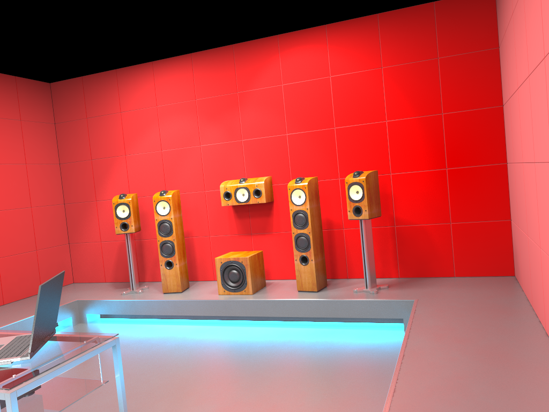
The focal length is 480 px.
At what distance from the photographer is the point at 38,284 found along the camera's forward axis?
18.0 ft

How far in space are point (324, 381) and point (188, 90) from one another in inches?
136

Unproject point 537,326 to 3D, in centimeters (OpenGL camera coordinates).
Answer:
(161, -74, -292)

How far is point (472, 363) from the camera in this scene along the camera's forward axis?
246cm

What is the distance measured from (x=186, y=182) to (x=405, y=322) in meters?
2.78

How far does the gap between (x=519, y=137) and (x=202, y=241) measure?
10.9 feet

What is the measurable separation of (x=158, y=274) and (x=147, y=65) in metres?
2.39

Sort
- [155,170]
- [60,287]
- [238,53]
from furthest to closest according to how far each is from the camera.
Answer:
[155,170] → [238,53] → [60,287]

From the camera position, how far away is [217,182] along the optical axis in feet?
16.9

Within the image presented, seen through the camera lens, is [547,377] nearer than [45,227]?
Yes

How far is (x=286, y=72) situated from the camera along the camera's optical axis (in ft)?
15.7

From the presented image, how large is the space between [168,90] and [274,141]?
4.53 ft

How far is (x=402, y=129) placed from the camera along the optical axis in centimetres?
444

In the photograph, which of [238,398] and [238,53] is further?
[238,53]

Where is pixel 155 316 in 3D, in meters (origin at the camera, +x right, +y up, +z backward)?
(-1.22, -1.14, -4.88)

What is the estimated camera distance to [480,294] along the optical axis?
12.2 ft

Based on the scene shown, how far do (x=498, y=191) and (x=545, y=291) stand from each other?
5.43 feet

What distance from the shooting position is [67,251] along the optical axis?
5925mm

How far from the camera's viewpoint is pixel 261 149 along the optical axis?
195 inches

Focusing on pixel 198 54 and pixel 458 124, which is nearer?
pixel 458 124

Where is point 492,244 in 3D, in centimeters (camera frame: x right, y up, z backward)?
(195, -34, -425)

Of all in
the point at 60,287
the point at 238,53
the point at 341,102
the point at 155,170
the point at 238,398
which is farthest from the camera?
the point at 155,170

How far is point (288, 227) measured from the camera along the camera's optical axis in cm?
492
